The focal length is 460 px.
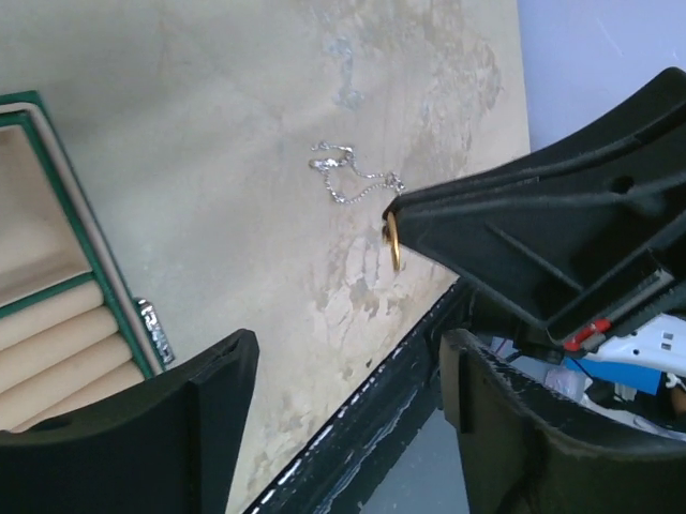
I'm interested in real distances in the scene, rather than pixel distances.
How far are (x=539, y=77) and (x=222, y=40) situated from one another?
0.52m

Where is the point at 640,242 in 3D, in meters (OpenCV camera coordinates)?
(0.106, -0.005, 0.156)

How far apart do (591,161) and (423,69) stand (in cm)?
32.3

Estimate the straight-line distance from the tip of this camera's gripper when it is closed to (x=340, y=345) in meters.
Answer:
0.27

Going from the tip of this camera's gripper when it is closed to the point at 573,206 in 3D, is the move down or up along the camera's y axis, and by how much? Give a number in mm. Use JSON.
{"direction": "up", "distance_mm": 44}

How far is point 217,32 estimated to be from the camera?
0.29 m

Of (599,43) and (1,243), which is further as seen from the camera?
(599,43)

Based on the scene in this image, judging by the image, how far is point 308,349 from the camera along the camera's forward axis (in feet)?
1.25

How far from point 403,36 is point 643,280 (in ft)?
1.11

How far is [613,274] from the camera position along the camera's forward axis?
6.47 inches

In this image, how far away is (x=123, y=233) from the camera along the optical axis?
26.6 centimetres

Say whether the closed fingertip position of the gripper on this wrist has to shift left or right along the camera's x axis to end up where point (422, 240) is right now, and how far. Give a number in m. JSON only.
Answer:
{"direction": "right", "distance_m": 0.026}

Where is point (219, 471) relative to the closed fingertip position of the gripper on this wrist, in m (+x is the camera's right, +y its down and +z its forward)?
(-0.034, 0.025, -0.035)

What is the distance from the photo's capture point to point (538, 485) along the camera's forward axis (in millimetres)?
68

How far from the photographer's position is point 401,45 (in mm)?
418

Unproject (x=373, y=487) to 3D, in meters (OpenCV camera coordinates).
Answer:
(0.032, 0.233, 0.460)

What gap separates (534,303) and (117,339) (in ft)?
0.61

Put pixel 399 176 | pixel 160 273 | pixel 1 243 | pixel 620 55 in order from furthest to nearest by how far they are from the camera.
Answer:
pixel 620 55 > pixel 399 176 > pixel 160 273 > pixel 1 243

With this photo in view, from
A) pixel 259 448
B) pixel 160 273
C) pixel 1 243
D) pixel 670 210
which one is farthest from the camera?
pixel 259 448

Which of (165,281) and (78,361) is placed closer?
(78,361)

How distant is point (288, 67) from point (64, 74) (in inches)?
5.68

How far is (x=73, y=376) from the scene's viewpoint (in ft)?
0.67

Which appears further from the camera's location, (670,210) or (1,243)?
(1,243)

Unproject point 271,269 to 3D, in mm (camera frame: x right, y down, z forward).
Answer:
(-51, 9, 344)

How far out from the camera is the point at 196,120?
0.943ft

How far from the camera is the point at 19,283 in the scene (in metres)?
0.19

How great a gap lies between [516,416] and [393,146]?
1.229 feet
